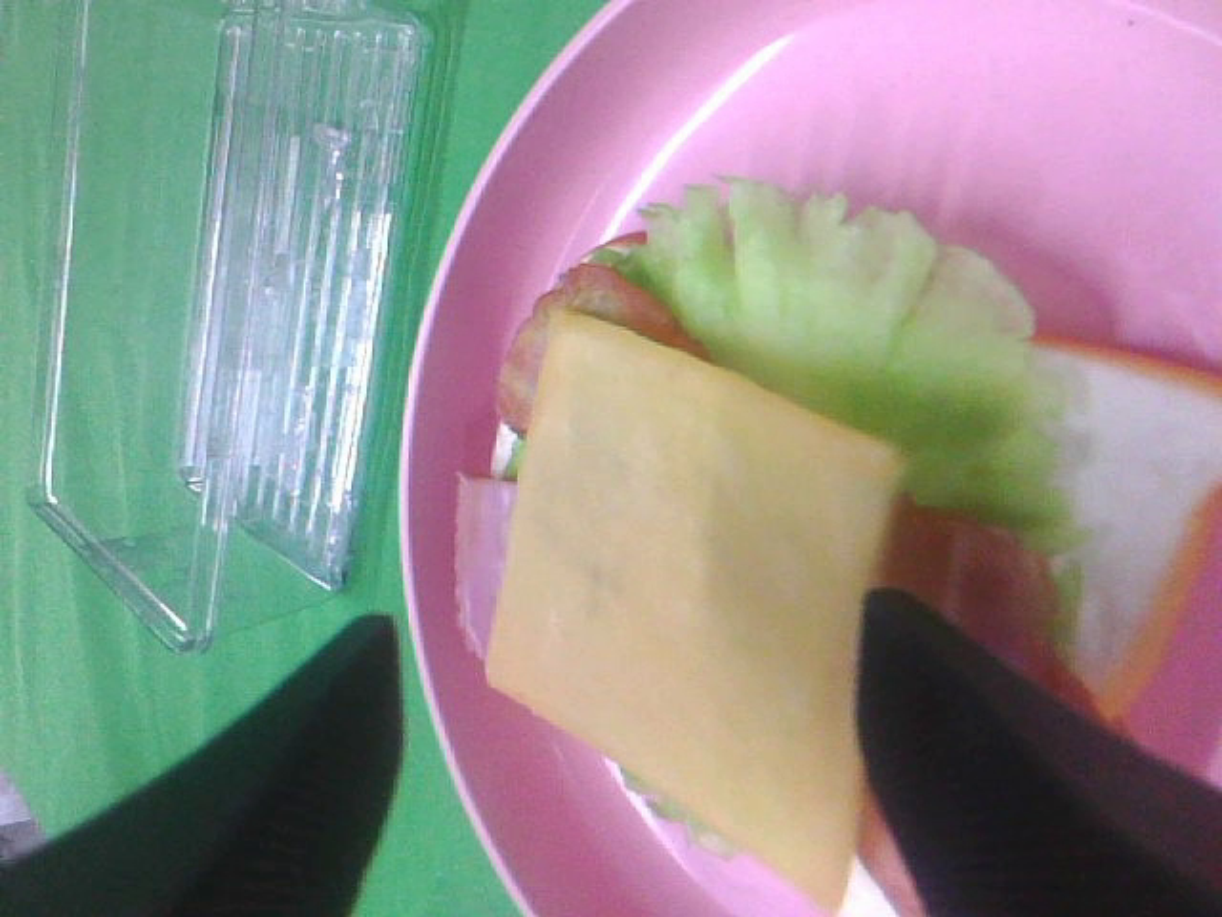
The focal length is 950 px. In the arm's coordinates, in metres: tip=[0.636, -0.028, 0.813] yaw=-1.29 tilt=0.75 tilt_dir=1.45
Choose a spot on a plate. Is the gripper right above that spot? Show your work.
Plate: at (1045, 132)
Going straight down, the gripper lands at: (789, 597)
Offset right in the picture ≈ 0.028 m
Offset up in the picture ≈ 0.074 m
Picture right, in the arm's axes = (cos(yaw), sin(yaw)) = (cos(-1.29), sin(-1.29)) = (0.277, -0.961)
Picture up, in the arm's axes = (-sin(yaw), cos(yaw)) = (0.961, 0.277)
Move = offset right × picture right + offset up × picture up = 0.028 × (0.277, -0.961) + 0.074 × (0.961, 0.277) = (0.079, -0.006) m
Target = tip + move = (0.636, -0.028) + (0.079, -0.006) = (0.715, -0.034) m
Length of the move = √(0.079² + (-0.006)²) = 0.079 m
Lined up (within 0.02 m)? 0.079 ≥ 0.02, so no
